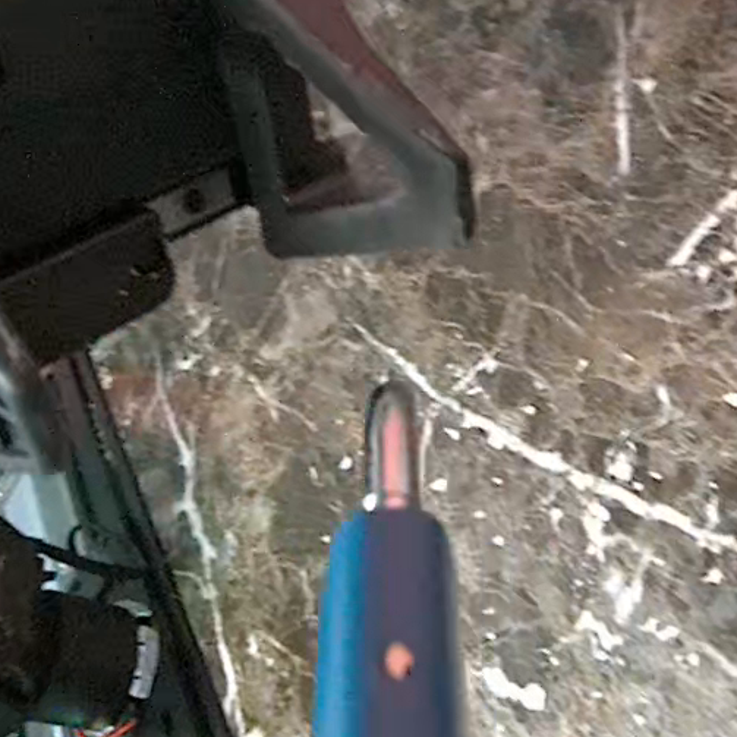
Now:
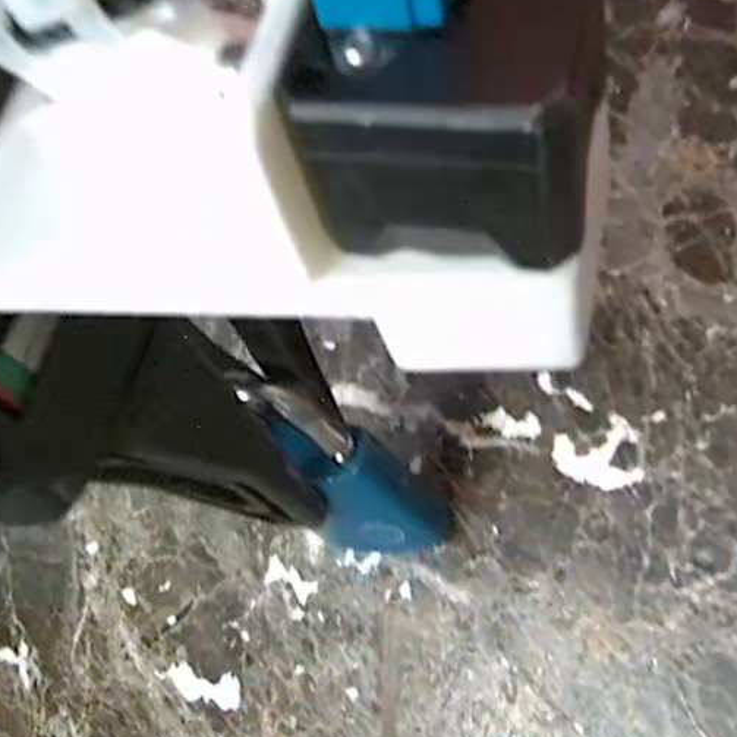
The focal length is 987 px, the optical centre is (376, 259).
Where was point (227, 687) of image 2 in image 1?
[533, 693]
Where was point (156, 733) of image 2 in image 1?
[467, 712]
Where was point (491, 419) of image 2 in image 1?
out of view
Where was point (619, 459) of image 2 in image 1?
out of view
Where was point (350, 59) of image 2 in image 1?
moved
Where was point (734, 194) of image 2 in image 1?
out of view
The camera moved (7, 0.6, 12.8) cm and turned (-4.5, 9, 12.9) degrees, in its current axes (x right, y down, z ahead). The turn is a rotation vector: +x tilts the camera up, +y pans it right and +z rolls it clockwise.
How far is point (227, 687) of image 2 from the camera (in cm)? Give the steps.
Match in image 1: (533, 693)
Lens distortion: small, but non-square pixels can throw off triangulation
Depth by eye ≈ 26.5 cm
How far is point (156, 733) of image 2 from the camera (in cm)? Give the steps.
Match in image 1: (467, 712)
Lens distortion: small, but non-square pixels can throw off triangulation
Depth by eye ≈ 28.2 cm
